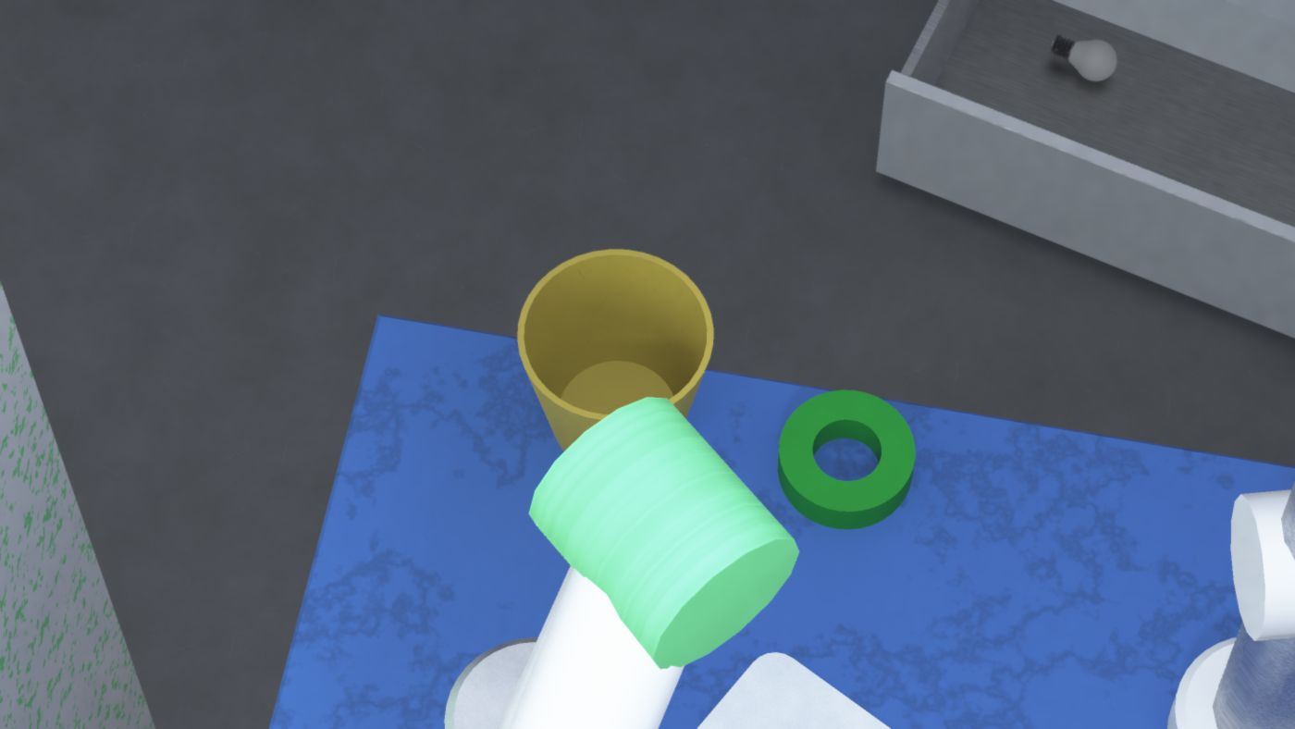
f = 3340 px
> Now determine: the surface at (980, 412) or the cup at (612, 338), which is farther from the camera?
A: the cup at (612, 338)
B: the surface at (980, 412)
B: the surface at (980, 412)
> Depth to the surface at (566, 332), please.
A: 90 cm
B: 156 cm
B: 156 cm
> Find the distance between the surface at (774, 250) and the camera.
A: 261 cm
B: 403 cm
A: 261 cm
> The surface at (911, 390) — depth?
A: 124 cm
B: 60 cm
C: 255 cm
C: 255 cm
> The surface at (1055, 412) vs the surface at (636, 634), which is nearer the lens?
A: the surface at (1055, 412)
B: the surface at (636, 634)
B: the surface at (636, 634)
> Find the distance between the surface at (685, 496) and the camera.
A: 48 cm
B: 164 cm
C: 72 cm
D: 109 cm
D: 109 cm
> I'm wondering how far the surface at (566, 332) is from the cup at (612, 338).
3 cm
